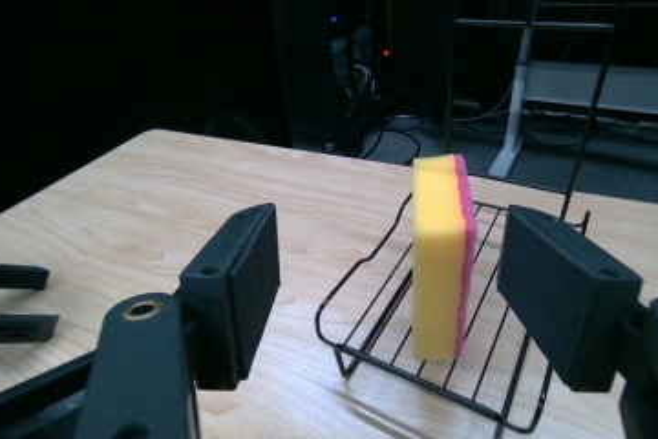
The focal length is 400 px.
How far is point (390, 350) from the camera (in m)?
0.300
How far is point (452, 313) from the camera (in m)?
0.219
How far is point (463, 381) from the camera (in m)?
0.275
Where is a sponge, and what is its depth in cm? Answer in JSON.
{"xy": [443, 211], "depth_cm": 19.5}
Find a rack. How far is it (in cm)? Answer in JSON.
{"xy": [479, 381], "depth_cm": 25.0}
